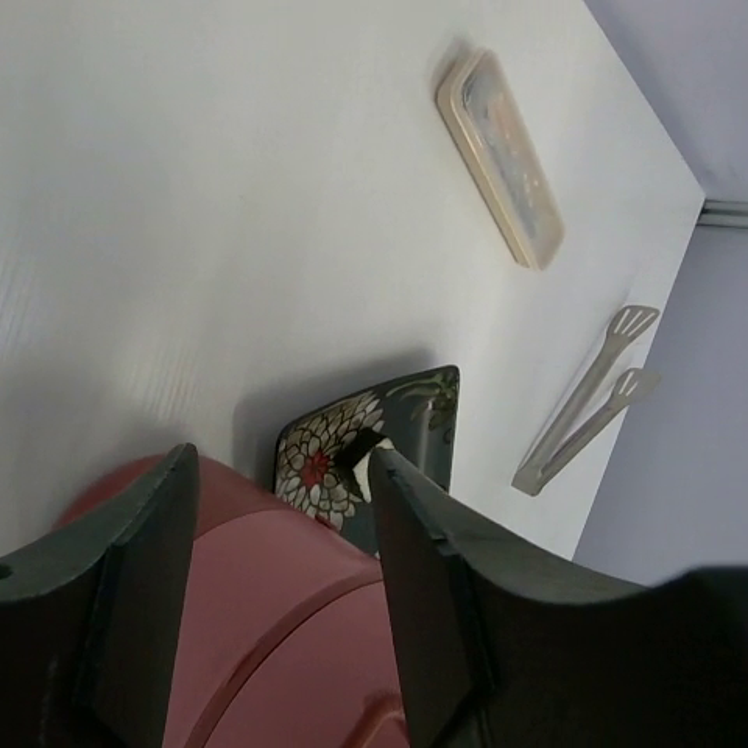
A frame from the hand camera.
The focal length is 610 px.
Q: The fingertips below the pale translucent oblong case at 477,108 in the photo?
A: Yes.
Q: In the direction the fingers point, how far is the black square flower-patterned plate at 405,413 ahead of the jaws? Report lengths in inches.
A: 8.2 in.
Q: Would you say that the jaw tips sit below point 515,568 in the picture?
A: No.
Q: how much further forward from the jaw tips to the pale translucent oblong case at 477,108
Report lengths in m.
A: Looks like 0.340 m.
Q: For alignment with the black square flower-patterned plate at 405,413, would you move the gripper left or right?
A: Right, judging by the image.
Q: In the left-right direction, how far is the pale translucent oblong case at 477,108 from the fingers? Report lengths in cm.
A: My estimate is 12.8 cm to the right.
